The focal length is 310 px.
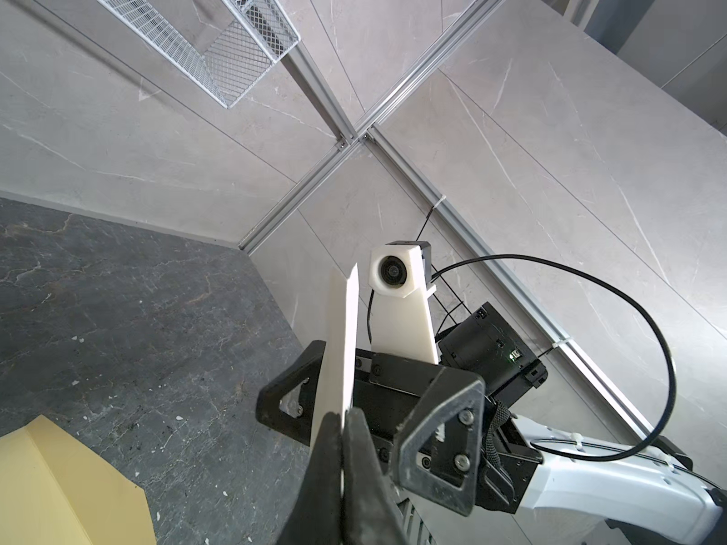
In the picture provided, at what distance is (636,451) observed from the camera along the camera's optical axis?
1.058ft

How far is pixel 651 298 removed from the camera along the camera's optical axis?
63.2cm

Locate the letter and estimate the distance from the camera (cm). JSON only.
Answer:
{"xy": [340, 349], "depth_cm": 9.7}

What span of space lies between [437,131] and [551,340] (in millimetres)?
513

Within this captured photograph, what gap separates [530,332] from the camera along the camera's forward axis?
68.1 cm

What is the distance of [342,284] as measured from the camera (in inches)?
3.98

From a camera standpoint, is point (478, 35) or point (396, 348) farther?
point (478, 35)

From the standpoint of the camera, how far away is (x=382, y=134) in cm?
78.1

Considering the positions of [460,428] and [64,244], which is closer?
[460,428]

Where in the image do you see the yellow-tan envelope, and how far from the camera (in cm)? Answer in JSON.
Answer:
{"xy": [16, 486], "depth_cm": 23.8}

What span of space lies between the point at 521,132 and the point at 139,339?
83.5 centimetres

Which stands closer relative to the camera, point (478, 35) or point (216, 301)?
point (216, 301)

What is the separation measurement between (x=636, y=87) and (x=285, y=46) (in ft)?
2.400

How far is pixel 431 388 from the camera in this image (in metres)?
0.167

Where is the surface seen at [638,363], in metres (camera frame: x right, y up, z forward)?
(0.524, -0.162, 0.631)

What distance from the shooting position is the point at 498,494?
0.896ft

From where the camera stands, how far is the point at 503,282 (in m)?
0.683

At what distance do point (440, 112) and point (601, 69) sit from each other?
0.337 m

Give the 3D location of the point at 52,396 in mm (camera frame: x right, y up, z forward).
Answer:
(-313, -116, 291)
